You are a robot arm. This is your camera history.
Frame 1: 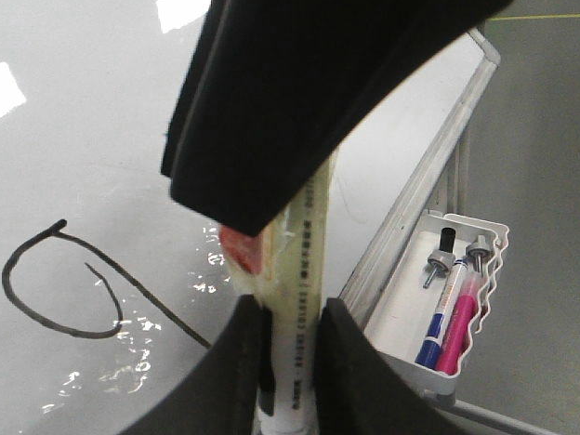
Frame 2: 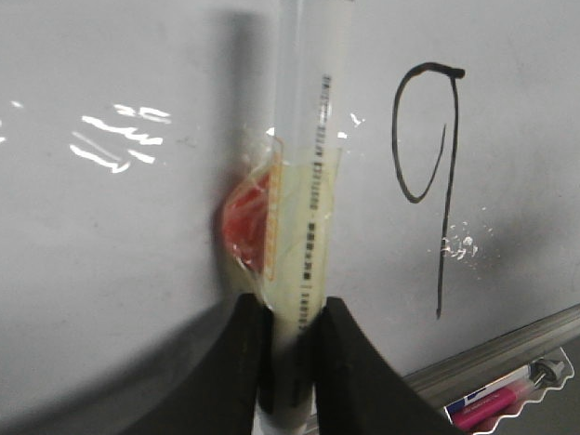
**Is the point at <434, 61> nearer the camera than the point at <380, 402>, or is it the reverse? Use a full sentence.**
Comparing the point at <434, 61> and the point at <380, 402>, the smaller distance from the camera belongs to the point at <380, 402>.

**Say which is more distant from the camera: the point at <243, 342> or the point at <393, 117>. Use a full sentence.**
Between the point at <243, 342> and the point at <393, 117>, the greater distance from the camera belongs to the point at <393, 117>.

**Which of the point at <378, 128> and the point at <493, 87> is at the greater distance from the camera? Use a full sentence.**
When the point at <378, 128> and the point at <493, 87> are compared by camera distance, the farther is the point at <493, 87>.

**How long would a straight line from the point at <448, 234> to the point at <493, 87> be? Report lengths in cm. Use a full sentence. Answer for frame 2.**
Going straight from the point at <448, 234> to the point at <493, 87> covers 6.1cm.

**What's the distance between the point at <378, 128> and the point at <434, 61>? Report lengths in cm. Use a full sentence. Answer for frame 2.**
The segment joining the point at <378, 128> and the point at <434, 61> has a length of 3.4cm.

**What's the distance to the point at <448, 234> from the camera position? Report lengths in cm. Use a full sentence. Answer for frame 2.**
Relative to the camera, the point at <448, 234> sits at a depth of 19.1cm.

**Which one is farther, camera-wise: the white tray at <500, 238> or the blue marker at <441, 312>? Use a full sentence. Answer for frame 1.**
Of the white tray at <500, 238> and the blue marker at <441, 312>, the one sitting further away is the white tray.

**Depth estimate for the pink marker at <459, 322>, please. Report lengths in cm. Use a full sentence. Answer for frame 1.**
The estimated depth of the pink marker at <459, 322> from the camera is 43.0cm.

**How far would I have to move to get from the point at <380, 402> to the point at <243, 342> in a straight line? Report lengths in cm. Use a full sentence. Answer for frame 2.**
The vector from the point at <380, 402> to the point at <243, 342> has a length of 2.9cm.

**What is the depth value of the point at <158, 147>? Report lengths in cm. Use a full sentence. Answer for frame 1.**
In camera coordinates, the point at <158, 147> has a depth of 23.3cm.

